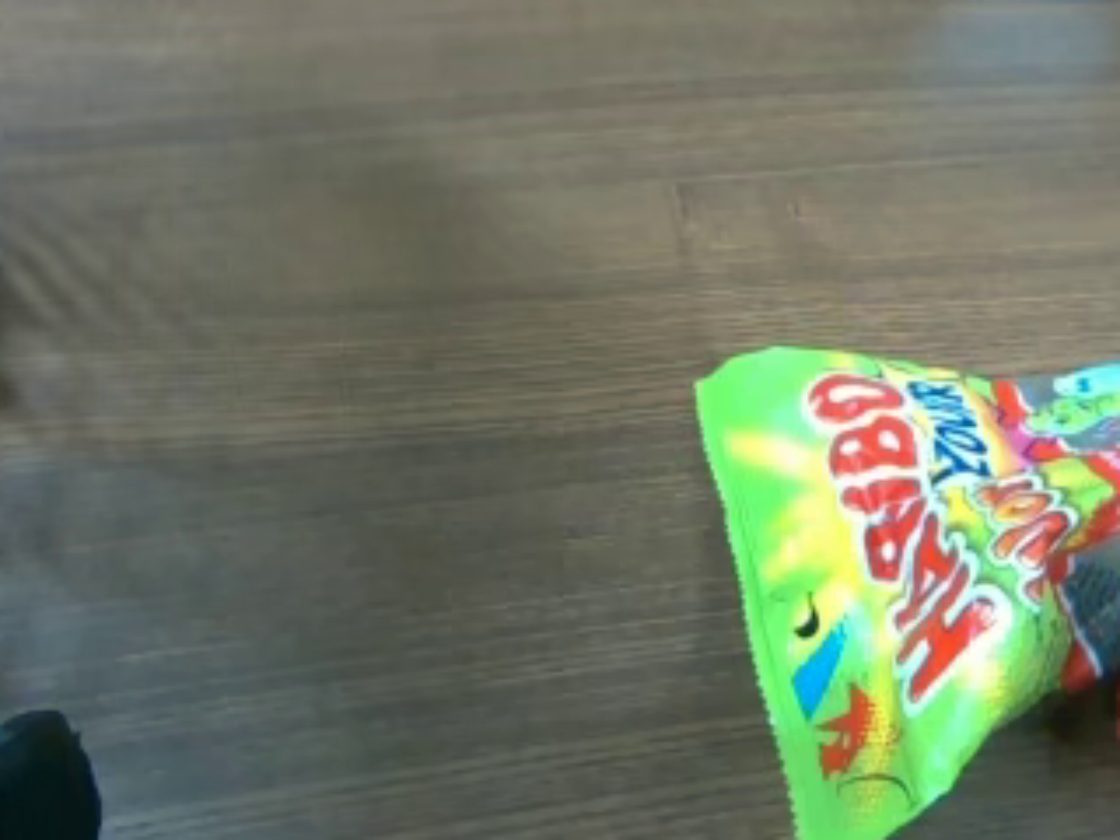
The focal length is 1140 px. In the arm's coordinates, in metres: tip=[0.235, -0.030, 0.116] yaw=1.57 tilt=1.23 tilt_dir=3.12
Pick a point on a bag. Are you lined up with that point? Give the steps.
Bag: at (992, 561)
Where the gripper would land, going straight down: below the image
Error right in the image ~ 0.065 m
Error up in the image ~ 0.083 m
Image right, in the arm's axes = (cos(yaw), sin(yaw)) = (cos(1.57), sin(1.57)) = (0.001, 1.000)
Image up, in the arm's axes = (-sin(yaw), cos(yaw)) = (-1.000, 0.001)
Move = error right * image right + error up * image up = 0.065 * (0.001, 1.000) + 0.083 * (-1.000, 0.001) = (-0.083, 0.065) m
Target = tip + move = (0.235, -0.030) + (-0.083, 0.065) = (0.152, 0.035) m
Length of the move = sqrt((-0.083)**2 + 0.065**2) = 0.105 m
Lined up (within 0.02 m)? 0.105 >= 0.02, so no
